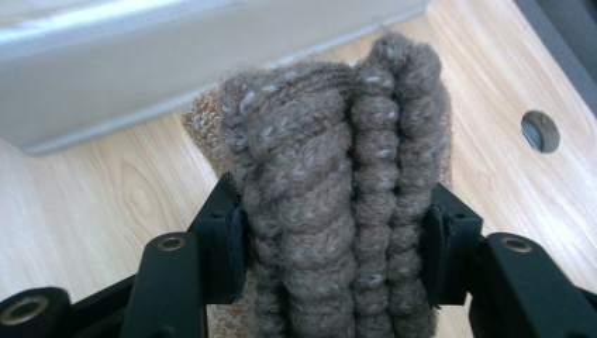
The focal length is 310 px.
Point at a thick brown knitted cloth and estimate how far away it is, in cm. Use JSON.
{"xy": [334, 138], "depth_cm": 7.2}
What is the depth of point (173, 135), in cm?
24.3
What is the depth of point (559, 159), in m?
0.325
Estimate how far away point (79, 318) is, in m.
0.058
